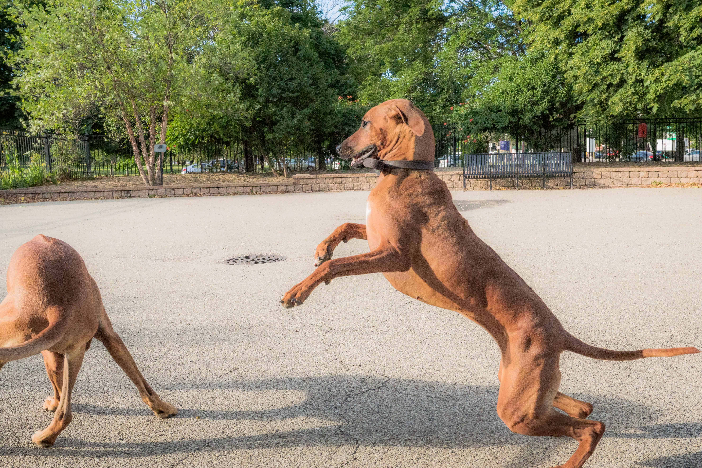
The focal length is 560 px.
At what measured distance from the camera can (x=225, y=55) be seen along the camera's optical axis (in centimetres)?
2070

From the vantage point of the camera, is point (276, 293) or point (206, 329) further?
point (276, 293)

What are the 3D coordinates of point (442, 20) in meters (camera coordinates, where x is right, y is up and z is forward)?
(5.08, 11.84, 31.30)

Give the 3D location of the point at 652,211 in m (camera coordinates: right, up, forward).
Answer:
(6.43, 0.48, 12.02)

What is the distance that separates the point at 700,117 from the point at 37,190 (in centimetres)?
2559

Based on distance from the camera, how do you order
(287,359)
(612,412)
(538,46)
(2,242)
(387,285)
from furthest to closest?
(538,46) → (2,242) → (387,285) → (287,359) → (612,412)

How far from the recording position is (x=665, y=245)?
26.9 feet

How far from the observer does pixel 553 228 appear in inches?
396

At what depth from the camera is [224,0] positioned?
790 inches

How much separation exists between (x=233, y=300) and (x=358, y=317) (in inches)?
55.1

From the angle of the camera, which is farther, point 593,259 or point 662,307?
point 593,259

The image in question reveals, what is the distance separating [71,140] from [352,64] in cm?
2009

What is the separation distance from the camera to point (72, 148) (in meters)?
22.5

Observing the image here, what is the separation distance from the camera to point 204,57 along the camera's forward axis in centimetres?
1978

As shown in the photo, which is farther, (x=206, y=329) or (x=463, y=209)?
(x=463, y=209)

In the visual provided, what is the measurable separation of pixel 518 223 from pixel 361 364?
24.5ft

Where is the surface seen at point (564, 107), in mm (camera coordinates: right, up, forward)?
(8874, 5272, 23422)

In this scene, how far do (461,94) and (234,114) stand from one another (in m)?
12.3

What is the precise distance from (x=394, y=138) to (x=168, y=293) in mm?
4253

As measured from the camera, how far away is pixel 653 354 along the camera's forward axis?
2.34 m

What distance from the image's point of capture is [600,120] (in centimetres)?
2164

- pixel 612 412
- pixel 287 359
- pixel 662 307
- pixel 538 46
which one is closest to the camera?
pixel 612 412

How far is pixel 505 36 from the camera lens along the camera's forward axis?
2970 centimetres
